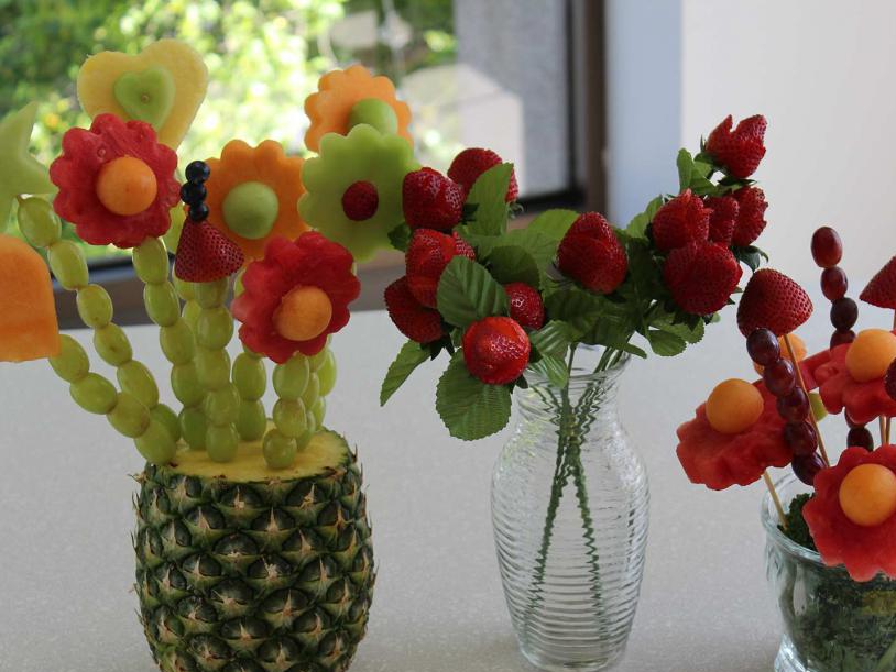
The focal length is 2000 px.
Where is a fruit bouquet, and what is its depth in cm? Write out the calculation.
Pixel: (566, 364)
Edge pixels: (534, 661), (579, 216)
Size in the image = sqrt((579 - 534)^2 + (661 - 216)^2) = 447 px
Actual size: about 23.4 cm
Distance = focal length * actual size / size in the image = 2000 * 23.4 / 447 = 104.7 cm
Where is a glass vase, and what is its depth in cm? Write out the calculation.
Pixel: (570, 518)
Edge pixels: (570, 671), (579, 349)
Size in the image = sqrt((579 - 570)^2 + (671 - 349)^2) = 322 px
Actual size: about 18.2 cm
Distance = focal length * actual size / size in the image = 2000 * 18.2 / 322 = 113.0 cm
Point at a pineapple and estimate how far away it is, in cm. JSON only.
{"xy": [253, 573], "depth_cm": 107.7}
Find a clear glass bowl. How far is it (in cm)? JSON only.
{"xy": [878, 629], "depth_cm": 108.4}
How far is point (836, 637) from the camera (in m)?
1.10
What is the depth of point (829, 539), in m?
1.03
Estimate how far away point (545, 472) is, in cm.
111.5
